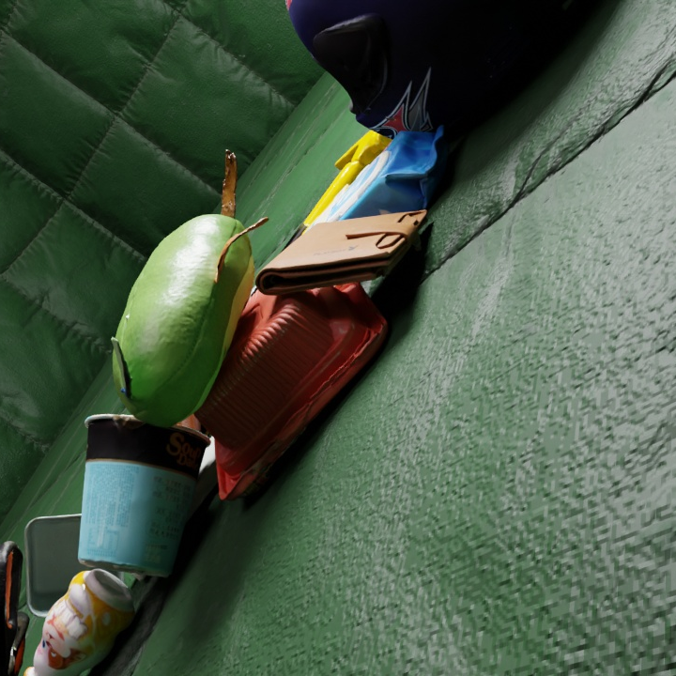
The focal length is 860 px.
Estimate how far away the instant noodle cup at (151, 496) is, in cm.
72.6
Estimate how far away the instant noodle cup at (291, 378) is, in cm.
69.1
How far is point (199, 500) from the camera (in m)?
0.78
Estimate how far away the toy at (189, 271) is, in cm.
67.4
